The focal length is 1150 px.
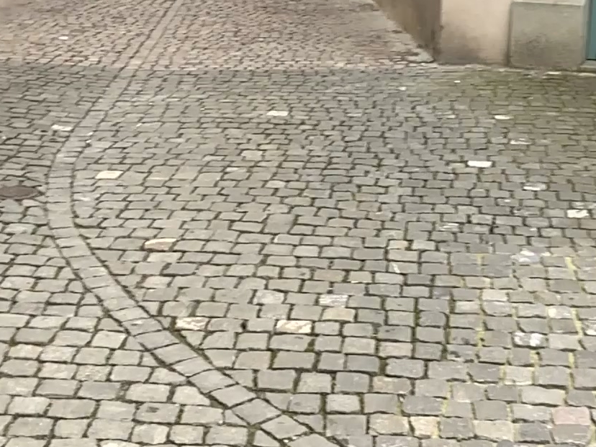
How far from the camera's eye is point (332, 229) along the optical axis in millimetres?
4521

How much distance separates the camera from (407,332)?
3.61m

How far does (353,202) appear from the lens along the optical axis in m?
4.84

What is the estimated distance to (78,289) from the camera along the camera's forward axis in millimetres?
3912

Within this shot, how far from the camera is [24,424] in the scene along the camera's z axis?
2997mm

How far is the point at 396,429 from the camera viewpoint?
3.03 metres

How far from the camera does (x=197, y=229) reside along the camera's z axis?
14.8ft

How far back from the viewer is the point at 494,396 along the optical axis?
10.5 feet
